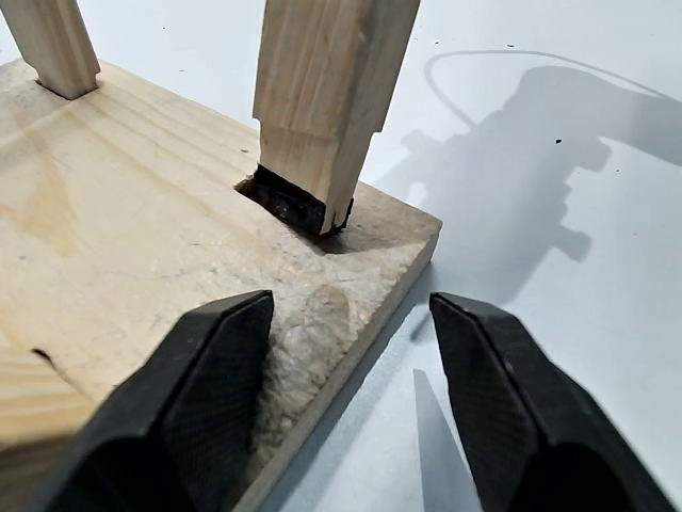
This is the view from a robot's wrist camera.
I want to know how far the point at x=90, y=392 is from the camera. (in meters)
0.083 meters

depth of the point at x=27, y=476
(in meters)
0.063 meters

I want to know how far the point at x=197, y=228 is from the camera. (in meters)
0.116 meters

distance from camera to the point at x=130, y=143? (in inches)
5.6 inches

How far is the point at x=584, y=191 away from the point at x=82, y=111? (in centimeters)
24.6 centimeters

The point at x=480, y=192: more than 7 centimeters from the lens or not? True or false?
true

